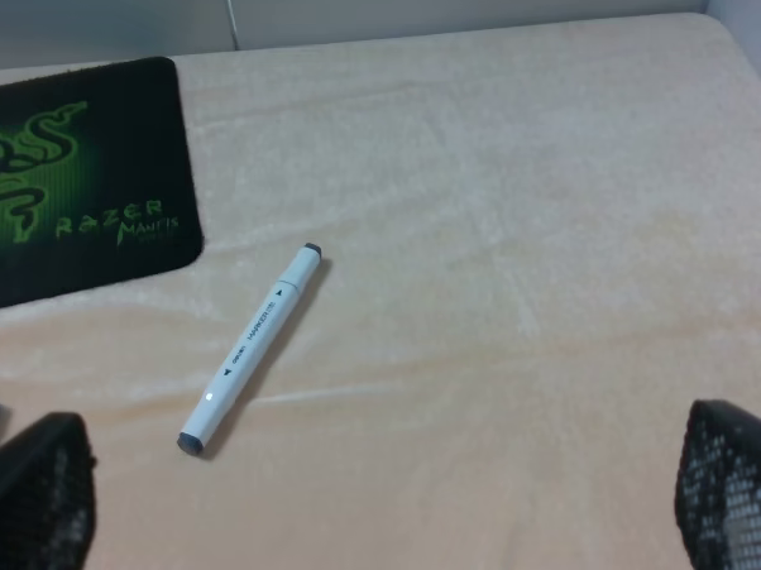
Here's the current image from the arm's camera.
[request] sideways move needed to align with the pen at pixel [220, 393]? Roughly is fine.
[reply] left 7cm
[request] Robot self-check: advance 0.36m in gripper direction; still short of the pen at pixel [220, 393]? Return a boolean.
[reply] false
